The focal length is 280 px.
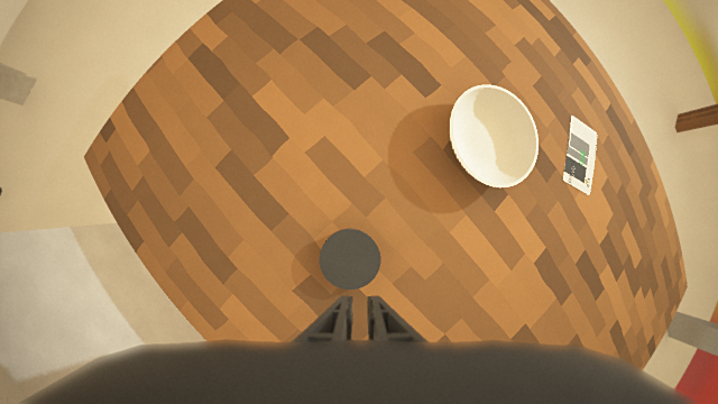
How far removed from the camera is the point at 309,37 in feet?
0.819

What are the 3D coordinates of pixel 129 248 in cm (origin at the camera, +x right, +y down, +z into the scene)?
(-44.0, 8.9, 40.9)

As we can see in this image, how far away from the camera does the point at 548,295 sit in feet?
0.858

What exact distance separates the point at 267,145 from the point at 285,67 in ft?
0.263

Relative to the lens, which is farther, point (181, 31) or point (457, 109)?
point (181, 31)

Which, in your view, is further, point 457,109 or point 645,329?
point 645,329

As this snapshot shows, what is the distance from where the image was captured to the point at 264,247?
24.7 centimetres

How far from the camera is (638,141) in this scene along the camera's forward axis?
27.3 centimetres

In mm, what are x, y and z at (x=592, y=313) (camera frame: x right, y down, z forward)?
(316, 151, 266)

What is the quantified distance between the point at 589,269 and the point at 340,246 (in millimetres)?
313

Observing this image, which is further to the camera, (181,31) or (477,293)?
(181,31)

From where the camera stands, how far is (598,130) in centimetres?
26.8

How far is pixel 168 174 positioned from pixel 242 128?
3.70 inches

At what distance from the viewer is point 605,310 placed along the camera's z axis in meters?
0.268

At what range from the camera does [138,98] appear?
239mm

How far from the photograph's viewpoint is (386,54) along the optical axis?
253mm

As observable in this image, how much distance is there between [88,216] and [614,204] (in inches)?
77.95
